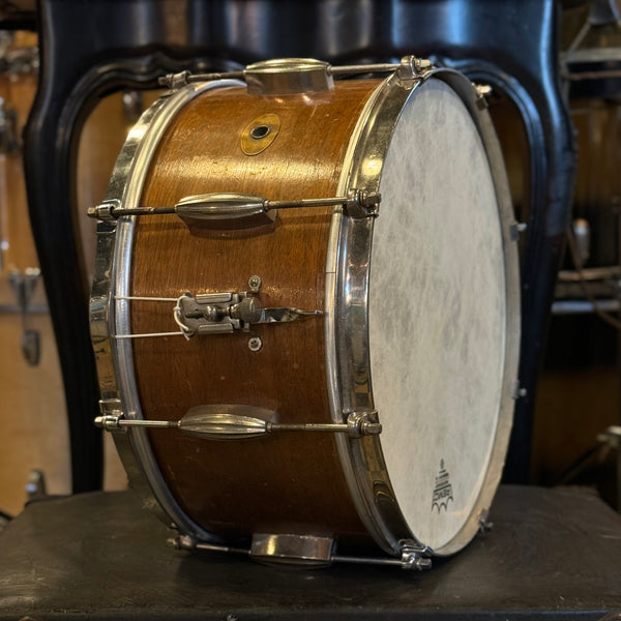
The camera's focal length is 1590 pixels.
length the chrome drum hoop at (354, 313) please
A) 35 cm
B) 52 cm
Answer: A
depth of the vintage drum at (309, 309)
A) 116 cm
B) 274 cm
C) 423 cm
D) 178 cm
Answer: A
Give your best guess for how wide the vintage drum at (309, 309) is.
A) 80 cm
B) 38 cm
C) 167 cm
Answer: B
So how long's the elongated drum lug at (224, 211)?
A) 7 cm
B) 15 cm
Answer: A
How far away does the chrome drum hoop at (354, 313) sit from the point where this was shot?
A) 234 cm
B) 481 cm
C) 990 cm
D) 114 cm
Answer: D
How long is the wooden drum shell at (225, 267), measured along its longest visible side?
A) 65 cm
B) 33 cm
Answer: B
